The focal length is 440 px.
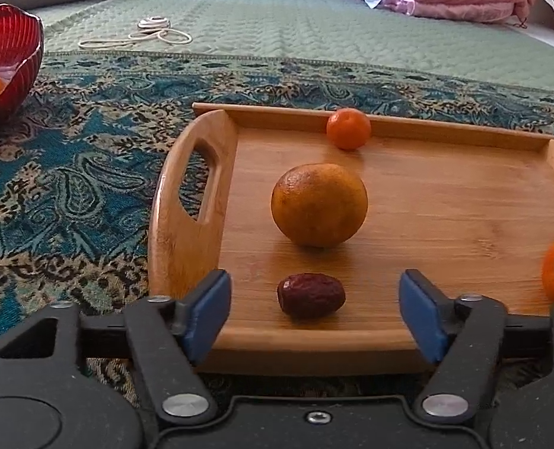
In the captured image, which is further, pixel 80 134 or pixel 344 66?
pixel 344 66

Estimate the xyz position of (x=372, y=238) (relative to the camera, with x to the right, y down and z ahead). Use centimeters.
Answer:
(5.8, 0.9, 26.4)

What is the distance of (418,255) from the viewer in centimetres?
25.3

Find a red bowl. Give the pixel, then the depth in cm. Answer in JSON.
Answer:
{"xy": [5, 45], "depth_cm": 41.4}

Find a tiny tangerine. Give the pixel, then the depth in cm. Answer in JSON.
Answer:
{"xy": [349, 128], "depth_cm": 34.2}

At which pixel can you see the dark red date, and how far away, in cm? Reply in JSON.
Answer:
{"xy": [309, 296], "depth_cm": 20.1}

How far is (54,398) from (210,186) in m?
0.230

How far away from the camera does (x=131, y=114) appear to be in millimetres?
400

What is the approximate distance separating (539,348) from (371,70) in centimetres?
54.5

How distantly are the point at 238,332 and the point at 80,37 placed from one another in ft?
2.447

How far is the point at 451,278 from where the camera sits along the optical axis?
23.7 centimetres

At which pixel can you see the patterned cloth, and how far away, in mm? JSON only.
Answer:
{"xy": [24, 199], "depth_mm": 276}

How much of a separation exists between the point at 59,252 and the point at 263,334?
138 mm

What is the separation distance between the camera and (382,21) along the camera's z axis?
1.003 m

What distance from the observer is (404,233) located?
10.59 inches

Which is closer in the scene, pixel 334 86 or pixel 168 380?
pixel 168 380

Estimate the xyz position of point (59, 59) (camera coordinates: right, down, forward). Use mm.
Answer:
(-313, -221, 539)

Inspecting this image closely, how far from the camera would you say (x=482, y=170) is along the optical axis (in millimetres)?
345

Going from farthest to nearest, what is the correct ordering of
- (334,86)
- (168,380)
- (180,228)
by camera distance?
(334,86)
(180,228)
(168,380)

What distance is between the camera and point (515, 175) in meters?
0.345

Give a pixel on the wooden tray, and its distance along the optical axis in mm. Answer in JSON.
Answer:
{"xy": [445, 207], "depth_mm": 296}

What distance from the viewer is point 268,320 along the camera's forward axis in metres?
0.208
